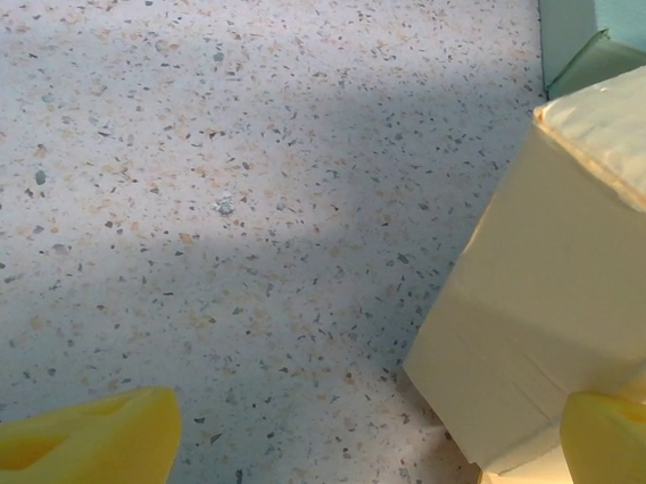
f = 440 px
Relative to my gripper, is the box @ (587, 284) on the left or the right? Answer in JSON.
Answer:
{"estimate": "right"}
